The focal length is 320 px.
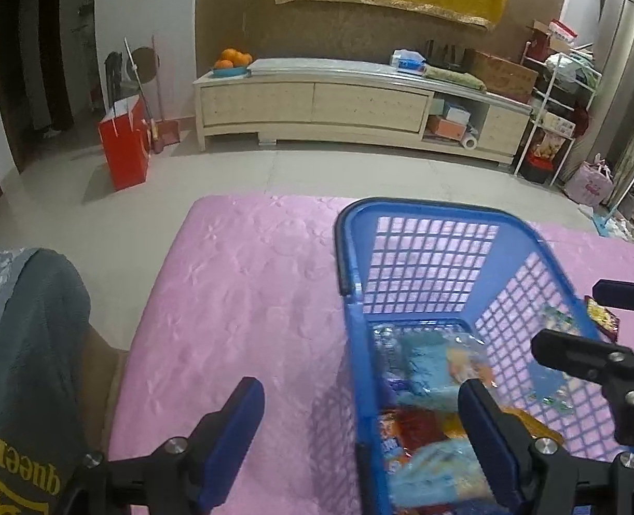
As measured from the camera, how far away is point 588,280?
0.35 m

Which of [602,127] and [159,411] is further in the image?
[602,127]

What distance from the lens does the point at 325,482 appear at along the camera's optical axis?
0.19 m

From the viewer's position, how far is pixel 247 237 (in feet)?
1.22

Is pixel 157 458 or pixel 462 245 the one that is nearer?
pixel 157 458

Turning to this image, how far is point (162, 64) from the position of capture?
4.391 ft

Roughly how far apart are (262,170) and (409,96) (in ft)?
2.36

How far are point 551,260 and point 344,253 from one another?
162 millimetres

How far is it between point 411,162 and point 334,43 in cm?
76.0

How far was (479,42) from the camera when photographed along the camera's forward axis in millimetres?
1262

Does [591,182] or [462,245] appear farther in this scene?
[591,182]

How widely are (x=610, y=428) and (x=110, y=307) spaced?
3.410 feet

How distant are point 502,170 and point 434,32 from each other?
2.764ft

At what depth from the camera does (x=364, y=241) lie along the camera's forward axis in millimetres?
232

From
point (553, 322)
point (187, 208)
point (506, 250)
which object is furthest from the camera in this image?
point (187, 208)

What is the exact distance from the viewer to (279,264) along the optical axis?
1.122 feet

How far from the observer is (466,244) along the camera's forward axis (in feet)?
0.81

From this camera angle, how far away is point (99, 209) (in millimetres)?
1116

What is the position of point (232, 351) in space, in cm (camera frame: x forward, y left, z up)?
(26.5, 7.6, -8.1)

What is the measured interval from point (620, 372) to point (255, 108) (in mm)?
1478

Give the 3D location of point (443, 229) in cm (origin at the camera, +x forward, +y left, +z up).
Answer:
(23.7, -9.9, 2.4)

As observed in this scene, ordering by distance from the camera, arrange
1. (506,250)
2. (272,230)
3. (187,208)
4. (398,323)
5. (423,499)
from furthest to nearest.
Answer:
(187,208), (272,230), (398,323), (506,250), (423,499)

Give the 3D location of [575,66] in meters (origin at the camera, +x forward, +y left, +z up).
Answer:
(0.953, -1.190, 1.013)
